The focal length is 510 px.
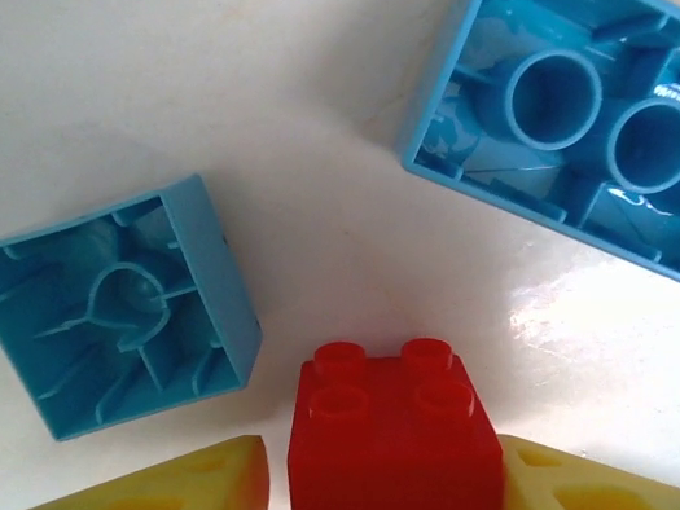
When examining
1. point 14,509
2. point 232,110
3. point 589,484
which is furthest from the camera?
point 14,509

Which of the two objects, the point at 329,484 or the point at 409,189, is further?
the point at 409,189

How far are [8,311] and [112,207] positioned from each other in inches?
0.97

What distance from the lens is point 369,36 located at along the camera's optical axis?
8.5 cm

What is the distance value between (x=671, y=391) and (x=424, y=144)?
76 mm

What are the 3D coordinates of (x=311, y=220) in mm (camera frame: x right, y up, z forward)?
(-5, 6, 93)

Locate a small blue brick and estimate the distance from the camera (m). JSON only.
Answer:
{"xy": [110, 304], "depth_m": 0.086}

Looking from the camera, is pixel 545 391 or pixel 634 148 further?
pixel 545 391

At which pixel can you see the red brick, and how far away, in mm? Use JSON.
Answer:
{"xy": [395, 469], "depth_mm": 71}

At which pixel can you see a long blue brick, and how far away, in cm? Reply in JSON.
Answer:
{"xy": [609, 132], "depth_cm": 6.8}

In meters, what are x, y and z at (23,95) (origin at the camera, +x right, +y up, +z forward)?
(-0.053, 0.027, 0.088)

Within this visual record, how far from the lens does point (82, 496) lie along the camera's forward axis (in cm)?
7.0

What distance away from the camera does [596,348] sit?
10.1 cm

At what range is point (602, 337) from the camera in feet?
0.33

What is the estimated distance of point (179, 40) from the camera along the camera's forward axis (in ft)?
0.28

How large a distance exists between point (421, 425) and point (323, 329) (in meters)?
0.03

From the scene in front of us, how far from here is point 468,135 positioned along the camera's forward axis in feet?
0.29

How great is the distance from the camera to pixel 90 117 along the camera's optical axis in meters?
0.09

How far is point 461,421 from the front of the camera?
7.6cm

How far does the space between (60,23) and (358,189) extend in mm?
55
